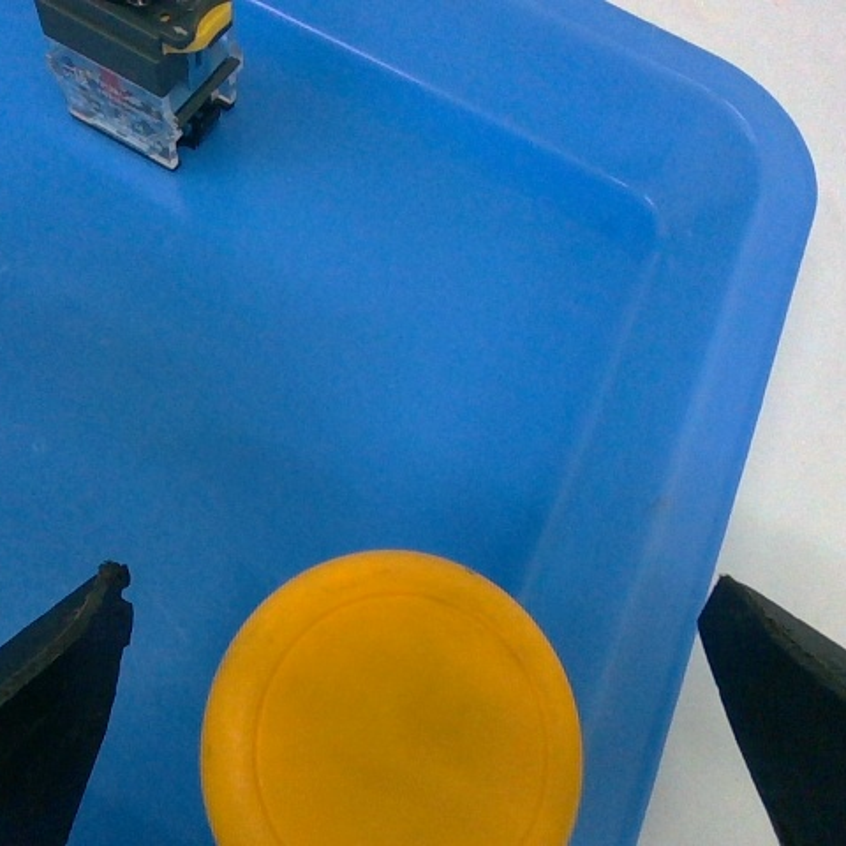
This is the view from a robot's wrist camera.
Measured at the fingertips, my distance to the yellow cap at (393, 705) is 3.0 cm.
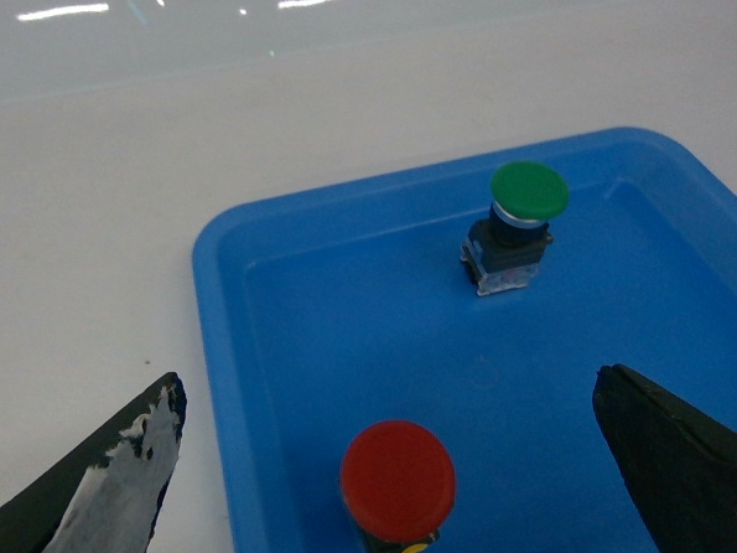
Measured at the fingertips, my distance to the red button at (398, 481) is 7.5 cm.
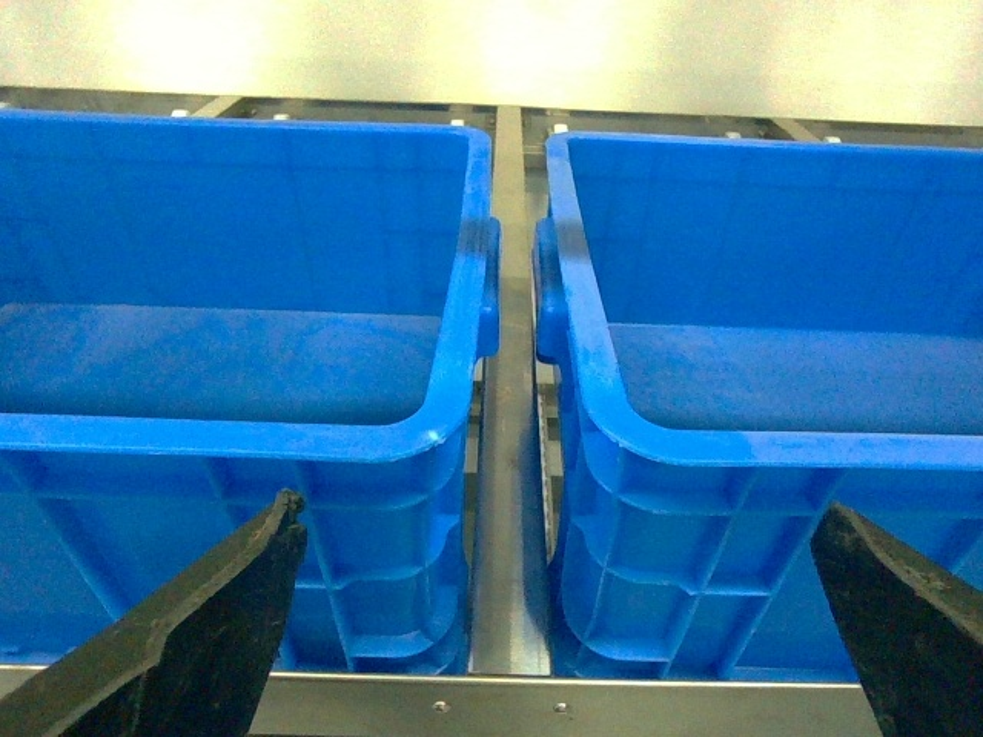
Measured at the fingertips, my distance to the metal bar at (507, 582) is 22.7 cm.
